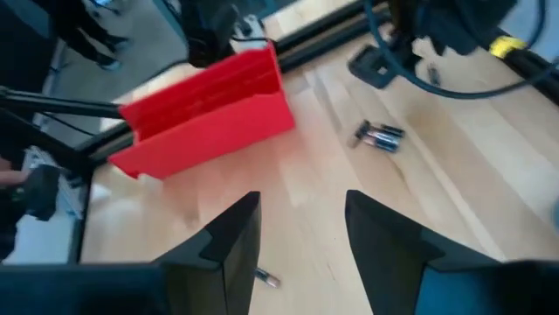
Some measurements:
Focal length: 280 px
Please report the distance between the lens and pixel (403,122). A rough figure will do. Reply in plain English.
Pixel (403,122) has a depth from the camera of 0.38 meters.
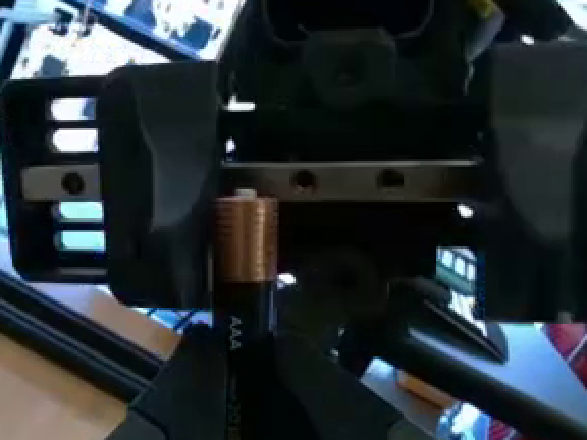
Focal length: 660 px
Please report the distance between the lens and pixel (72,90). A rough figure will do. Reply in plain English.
Pixel (72,90) has a depth from the camera of 0.16 meters.
